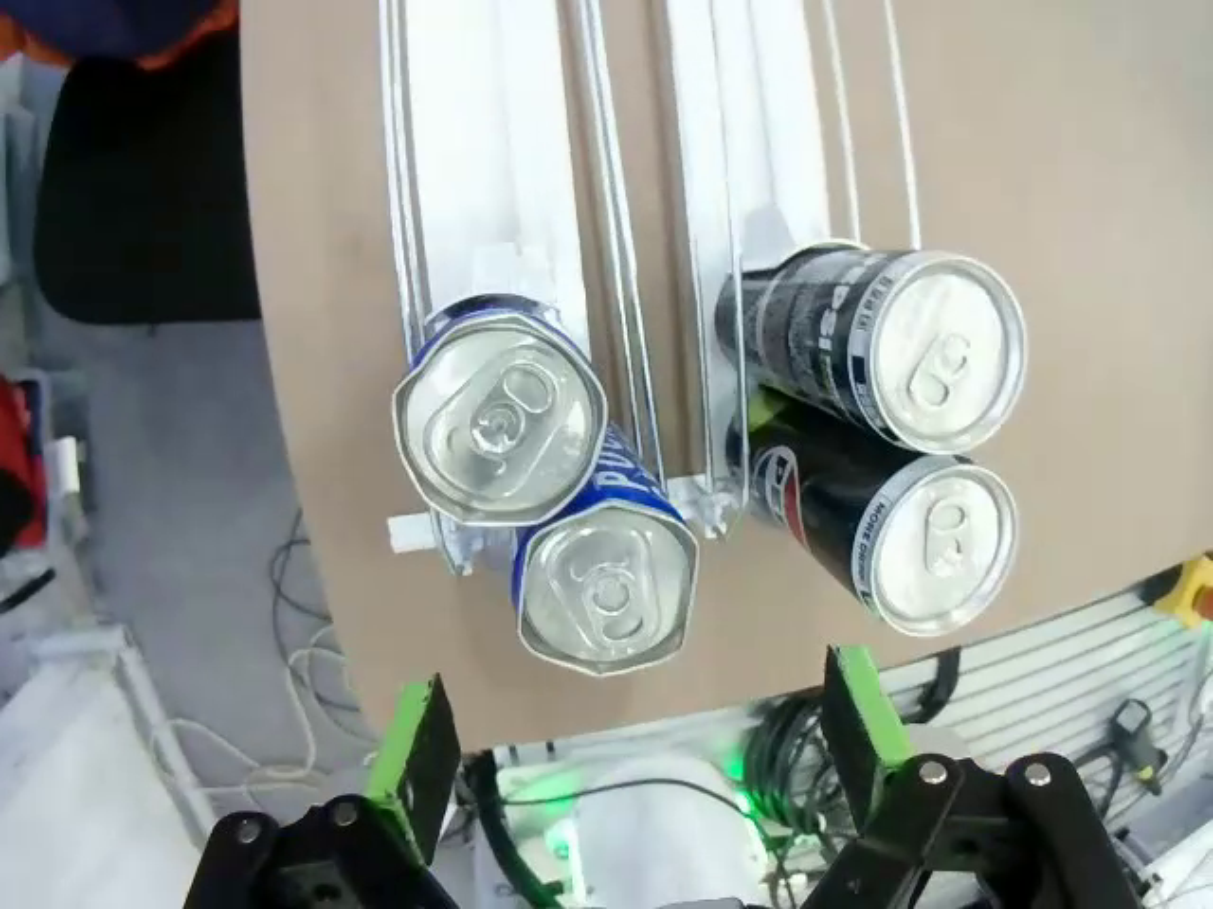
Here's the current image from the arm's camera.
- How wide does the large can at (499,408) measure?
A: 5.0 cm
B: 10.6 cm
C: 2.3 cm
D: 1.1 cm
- A: 5.0 cm
